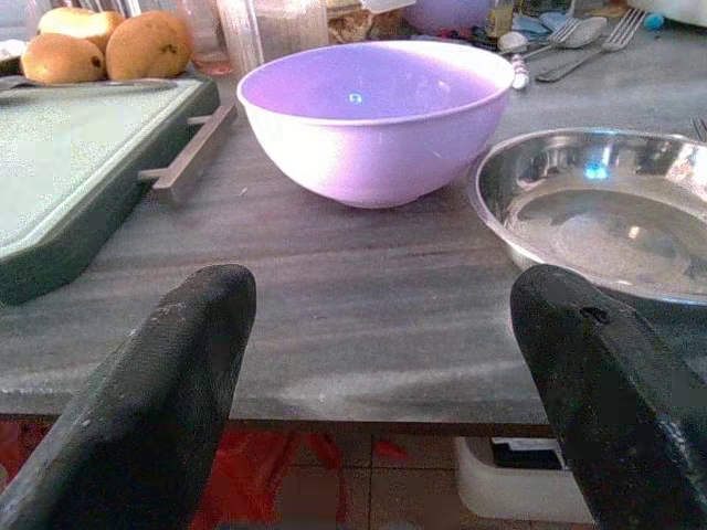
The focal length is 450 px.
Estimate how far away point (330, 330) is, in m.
0.172
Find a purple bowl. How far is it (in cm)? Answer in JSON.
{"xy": [371, 124], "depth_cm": 17.3}
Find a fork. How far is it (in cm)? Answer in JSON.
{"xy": [632, 21], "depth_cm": 52.8}
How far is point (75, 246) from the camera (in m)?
0.208
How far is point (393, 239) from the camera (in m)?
0.216
